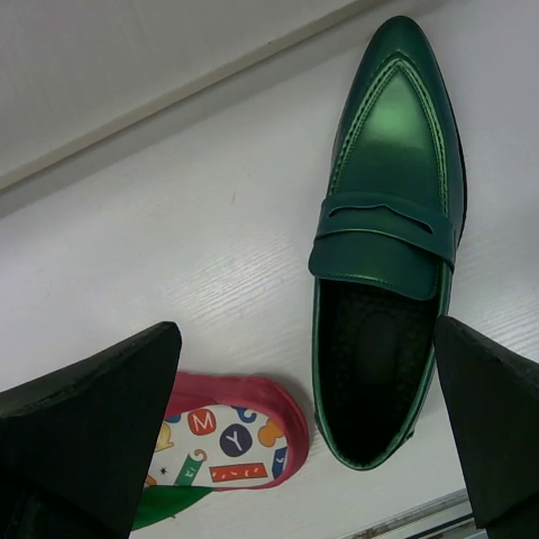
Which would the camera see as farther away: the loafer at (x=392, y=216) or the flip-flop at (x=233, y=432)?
flip-flop
